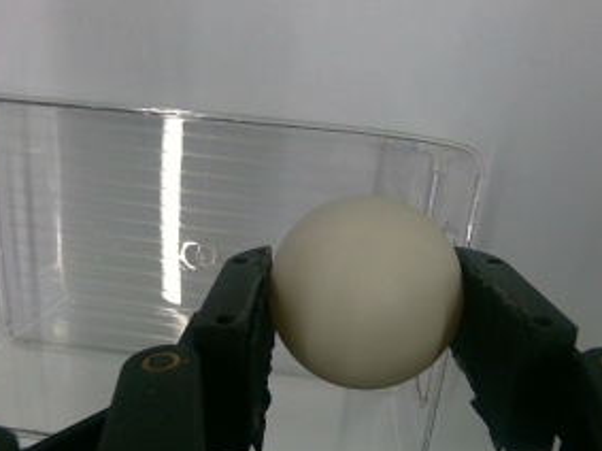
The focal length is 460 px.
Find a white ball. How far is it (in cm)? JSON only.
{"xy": [366, 275], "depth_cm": 7.5}
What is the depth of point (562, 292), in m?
0.270
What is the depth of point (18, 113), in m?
0.255
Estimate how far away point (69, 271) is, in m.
0.283
